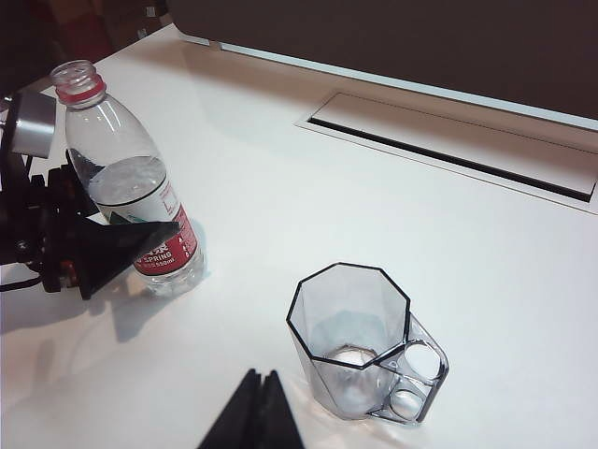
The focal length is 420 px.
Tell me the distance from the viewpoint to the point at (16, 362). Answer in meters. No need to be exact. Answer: 0.40 metres
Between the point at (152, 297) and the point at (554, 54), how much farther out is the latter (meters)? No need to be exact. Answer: 0.07 metres
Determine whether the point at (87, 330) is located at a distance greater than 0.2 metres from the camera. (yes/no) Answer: yes
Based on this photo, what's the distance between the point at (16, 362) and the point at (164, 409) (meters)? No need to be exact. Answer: 0.16 metres
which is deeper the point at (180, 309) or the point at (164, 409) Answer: the point at (180, 309)
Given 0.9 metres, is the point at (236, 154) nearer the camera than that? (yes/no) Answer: yes
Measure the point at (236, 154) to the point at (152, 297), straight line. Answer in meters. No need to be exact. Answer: 0.25 metres
